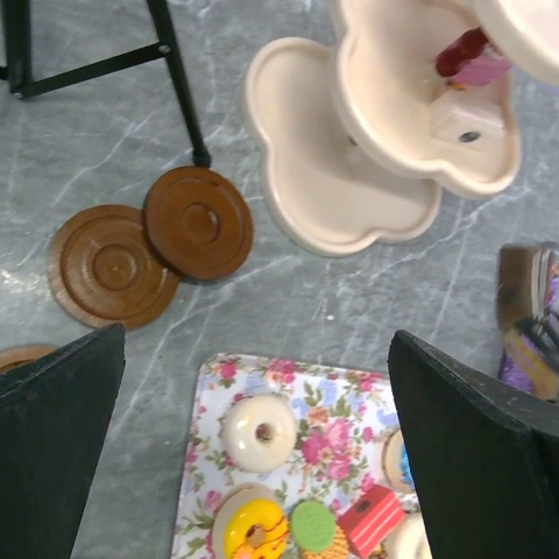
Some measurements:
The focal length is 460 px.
which way should the gripper go, right or left, to line up with the tray seen at (342, 408)?
a: left
b: right
Answer: b: right
Is the gripper's fingertip position past the green macaron seen at (312, 518) after moving 40 millimetres forward?
a: No
b: Yes
Answer: b: Yes
If the green macaron seen at (312, 518) were slid to the white-iced toy doughnut seen at (260, 424), which way would it move in the image, down or up?
a: up
b: down
Answer: a: up
With the gripper held still, toward which side of the image should the green macaron seen at (312, 518) be moved to come in line with it?
a: right
b: left
Answer: b: left
